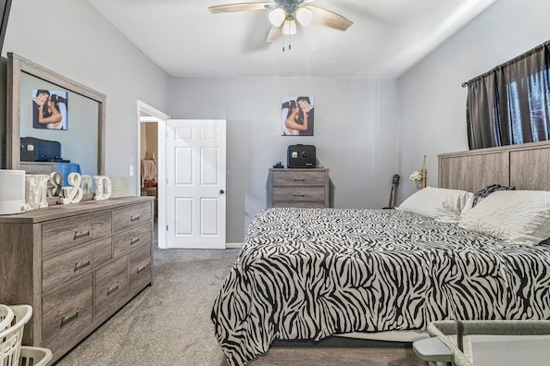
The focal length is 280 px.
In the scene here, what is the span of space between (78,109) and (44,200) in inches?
34.5

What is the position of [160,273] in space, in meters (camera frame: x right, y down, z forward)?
(-1.27, 1.01, 3.19)

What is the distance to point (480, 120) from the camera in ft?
8.17

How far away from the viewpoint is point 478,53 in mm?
2626

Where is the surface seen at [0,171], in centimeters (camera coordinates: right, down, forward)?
(-142, -6, 149)

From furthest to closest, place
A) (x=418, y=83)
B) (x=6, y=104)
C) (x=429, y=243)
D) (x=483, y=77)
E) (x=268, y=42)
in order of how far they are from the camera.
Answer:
(x=418, y=83) → (x=268, y=42) → (x=483, y=77) → (x=6, y=104) → (x=429, y=243)

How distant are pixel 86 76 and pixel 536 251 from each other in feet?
10.8

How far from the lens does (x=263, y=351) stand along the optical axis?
1.27 m

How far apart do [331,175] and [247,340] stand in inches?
134

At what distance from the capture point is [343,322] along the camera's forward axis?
130 cm

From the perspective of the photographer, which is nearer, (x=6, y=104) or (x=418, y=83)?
(x=6, y=104)

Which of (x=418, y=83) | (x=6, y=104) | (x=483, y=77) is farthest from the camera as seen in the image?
(x=418, y=83)

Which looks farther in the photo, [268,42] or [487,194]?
[268,42]

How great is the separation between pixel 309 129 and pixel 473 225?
2878 millimetres

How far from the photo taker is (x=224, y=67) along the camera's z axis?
154 inches

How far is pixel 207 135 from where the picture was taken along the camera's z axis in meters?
4.18

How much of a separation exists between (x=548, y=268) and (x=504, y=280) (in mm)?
205

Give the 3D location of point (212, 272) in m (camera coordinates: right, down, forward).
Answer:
(-0.71, 1.02, 3.24)

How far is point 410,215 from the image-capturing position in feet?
8.32

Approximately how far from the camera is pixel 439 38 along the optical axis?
10.0 feet

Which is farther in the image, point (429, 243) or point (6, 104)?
point (6, 104)

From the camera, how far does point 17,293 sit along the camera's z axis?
56.4 inches

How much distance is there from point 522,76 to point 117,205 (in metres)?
3.15
